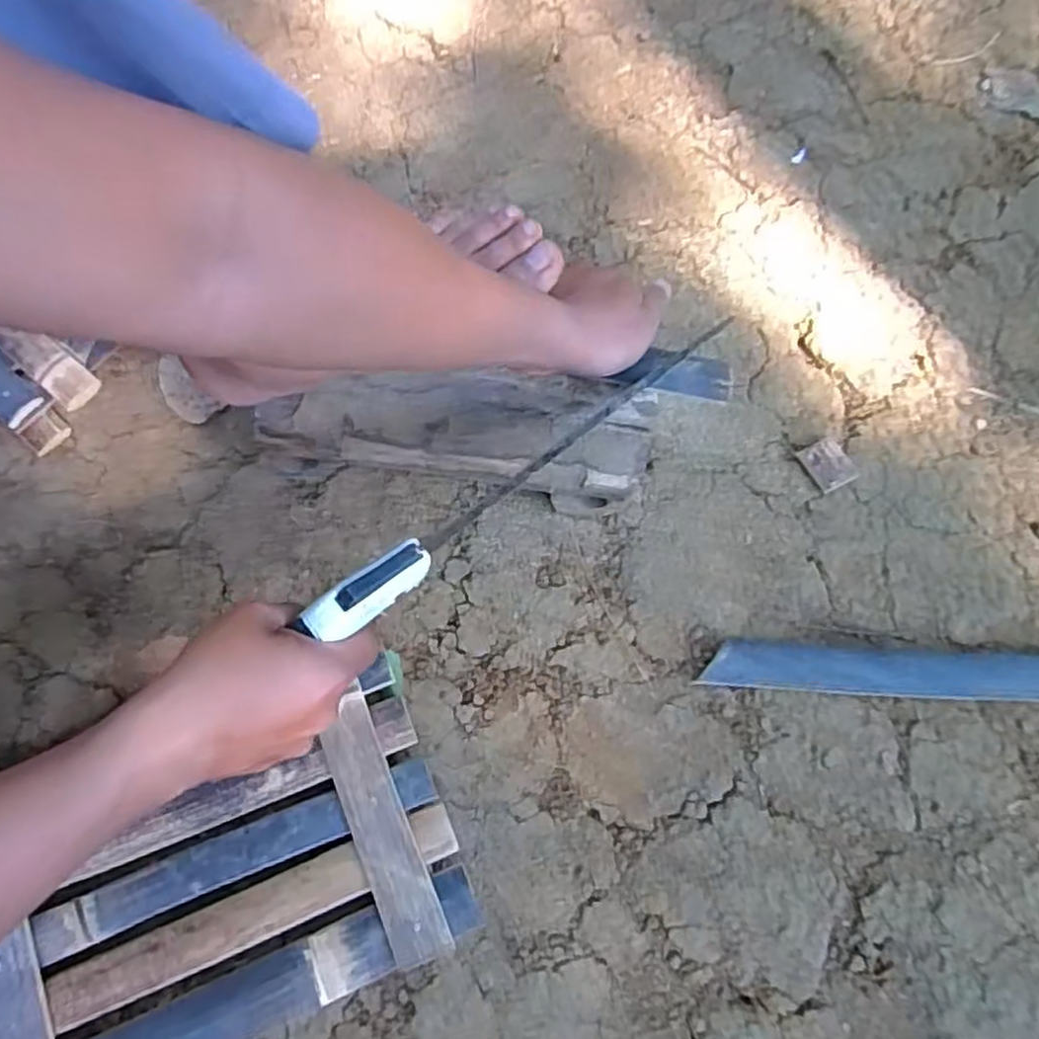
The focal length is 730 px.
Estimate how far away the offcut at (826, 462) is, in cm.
60.8
